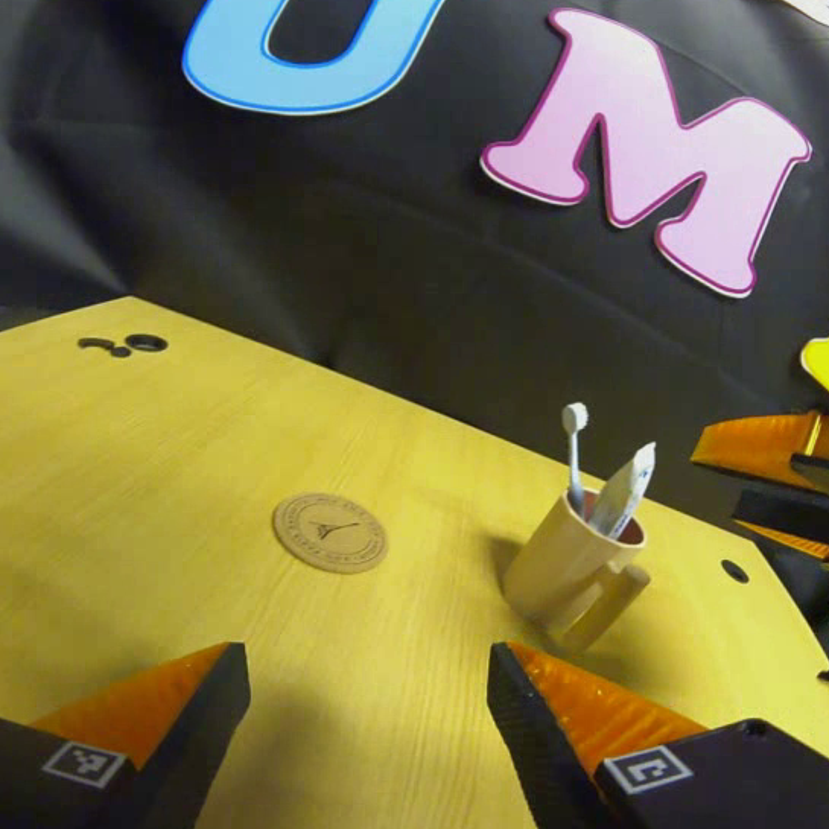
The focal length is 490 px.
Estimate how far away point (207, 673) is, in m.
0.119
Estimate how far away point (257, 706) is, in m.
0.210
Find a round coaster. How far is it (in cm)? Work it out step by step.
Pixel: (326, 528)
Opposite edges: (278, 506), (380, 557)
Size in the image = √((380 − 278)² + (557 − 506)²) = 114 px
Real size ≈ 8.8 cm
Distance = focal length × real size / size in the image = 490 × 8.8 / 114 = 37.8 cm
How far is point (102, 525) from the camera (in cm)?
27.9
